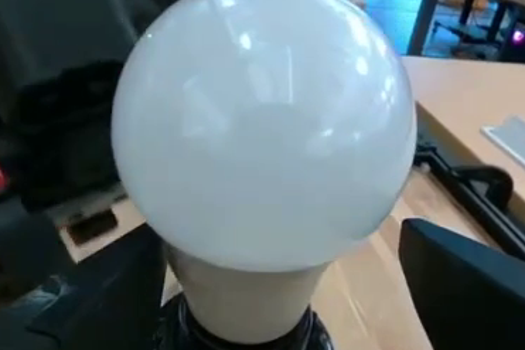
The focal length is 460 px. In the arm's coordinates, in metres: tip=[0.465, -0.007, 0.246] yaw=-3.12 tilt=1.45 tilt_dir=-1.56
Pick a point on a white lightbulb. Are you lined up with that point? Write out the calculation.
White lightbulb: pixel (266, 122)
Where the gripper would land if lowered vertically: (302, 238)
Gap right in the image ≈ -0.012 m
Gap up in the image ≈ -0.019 m (measured in the arm's xy plane; from this camera angle, the point appears above the landing spot)
Image right, in the arm's axes = (cos(yaw), sin(yaw)) = (cos(-3.12), sin(-3.12)) = (-1.000, -0.022)
Image up, in the arm's axes = (-sin(yaw), cos(yaw)) = (0.022, -1.000)
Move = gap right × image right + gap up × image up = -0.012 × (-1.000, -0.022) + (-0.019) × (0.022, -1.000) = (0.012, 0.019) m
Target = tip + move = (0.465, -0.007) + (0.012, 0.019) = (0.477, 0.012) m
Distance to move = √(0.012² + 0.019²) = 0.022 m
Lined up (within 0.02 m)? 0.022 ≥ 0.02, so no
